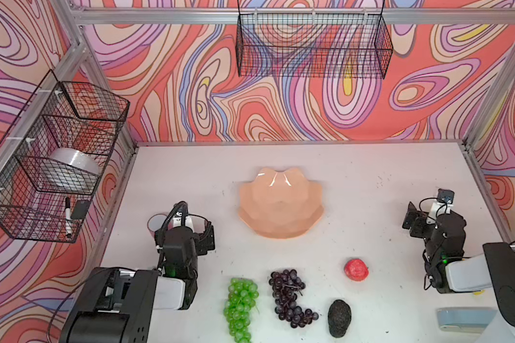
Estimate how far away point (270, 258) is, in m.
0.988
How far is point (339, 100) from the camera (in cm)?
116.2
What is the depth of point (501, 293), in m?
0.525
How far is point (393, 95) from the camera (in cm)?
114.7
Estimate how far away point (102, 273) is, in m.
0.506
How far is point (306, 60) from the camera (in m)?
1.055
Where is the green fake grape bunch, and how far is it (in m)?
(242, 292), 0.848 m
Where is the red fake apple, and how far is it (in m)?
(356, 270), 0.892 m
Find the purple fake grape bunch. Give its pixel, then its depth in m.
(286, 286), 0.862 m
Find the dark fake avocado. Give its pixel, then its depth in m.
(339, 313), 0.816 m
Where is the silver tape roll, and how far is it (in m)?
(70, 161), 0.746 m
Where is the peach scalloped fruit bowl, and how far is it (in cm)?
(274, 202), 107.6 cm
